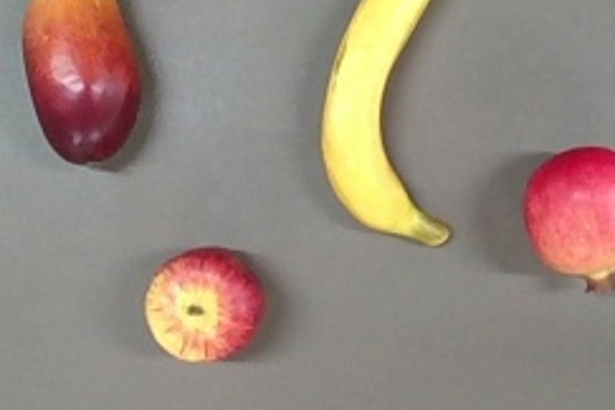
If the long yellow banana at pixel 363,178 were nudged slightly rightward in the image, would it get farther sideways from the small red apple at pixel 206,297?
Yes

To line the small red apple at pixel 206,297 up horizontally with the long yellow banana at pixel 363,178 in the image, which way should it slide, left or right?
Right

